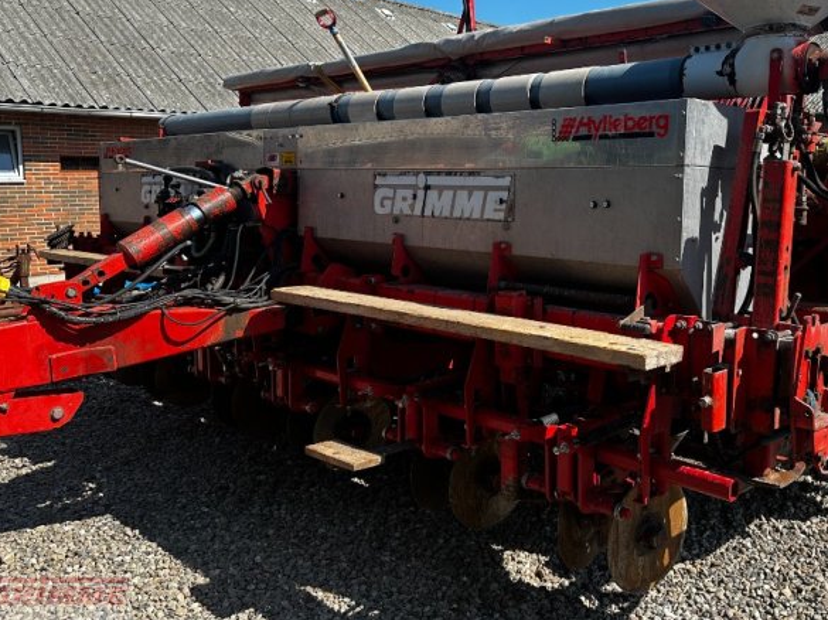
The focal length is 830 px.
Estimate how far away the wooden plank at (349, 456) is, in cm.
344.9
